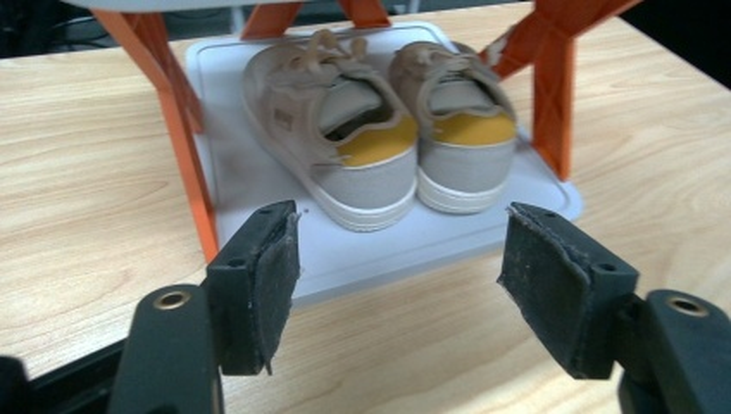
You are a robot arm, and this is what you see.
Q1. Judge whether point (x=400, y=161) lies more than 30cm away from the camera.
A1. no

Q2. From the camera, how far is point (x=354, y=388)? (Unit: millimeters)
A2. Depth: 183mm.

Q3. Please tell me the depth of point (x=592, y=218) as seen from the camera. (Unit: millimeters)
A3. Point (x=592, y=218) sits about 260mm away.

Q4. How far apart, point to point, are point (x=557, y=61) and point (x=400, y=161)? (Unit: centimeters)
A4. Roughly 13.8cm.

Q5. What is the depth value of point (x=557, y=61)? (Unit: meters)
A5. Roughly 0.244m.

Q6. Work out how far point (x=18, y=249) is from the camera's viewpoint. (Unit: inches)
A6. Maybe 8.3in.

